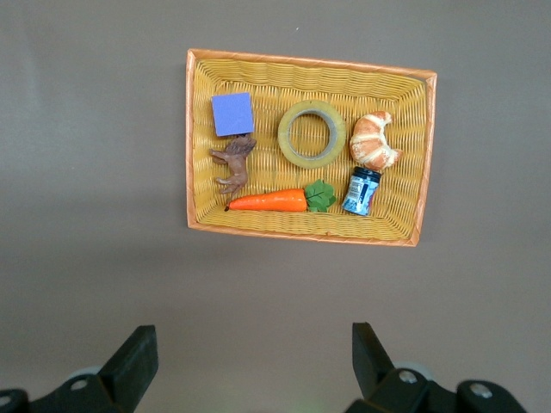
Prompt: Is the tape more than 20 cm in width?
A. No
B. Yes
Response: A.

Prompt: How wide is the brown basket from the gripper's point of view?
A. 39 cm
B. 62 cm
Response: A.

